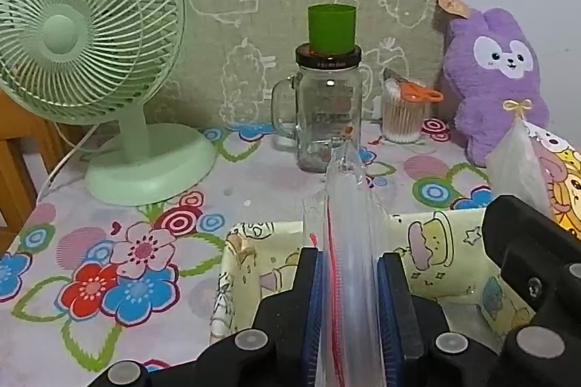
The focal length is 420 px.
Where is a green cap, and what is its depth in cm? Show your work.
Location: (332, 23)
Edges: (331, 3), (331, 55)
Apparent size = 55 - 3 = 52 px
Actual size ≈ 5.5 cm
Depth = focal length · actual size / apparent size = 420 · 5.5 / 52 = 44.4 cm
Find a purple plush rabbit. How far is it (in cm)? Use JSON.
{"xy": [489, 62], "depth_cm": 49.0}
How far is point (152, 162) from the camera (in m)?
0.452
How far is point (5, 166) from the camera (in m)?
0.516
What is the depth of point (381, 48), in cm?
56.4
